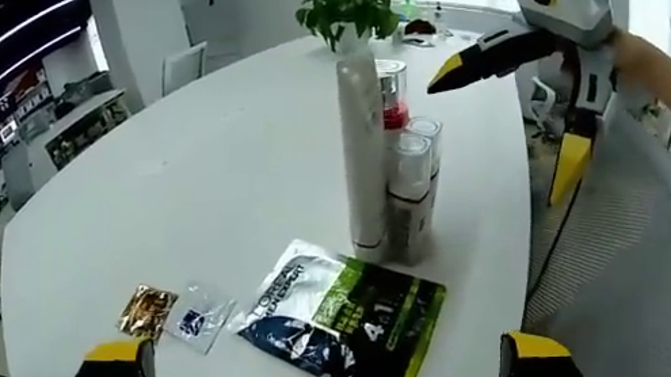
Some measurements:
> Of the small gold packet and the potted plant, which is a longer way from the camera?
the potted plant
> 5 cm wide hole, the tall white tube seen at column 361, row 102 pass or not
Answer yes or no.
yes
> How far is the tall white tube seen at column 361, row 102 from where the picture was taken? (Unit: centimeters)
about 15.7 cm
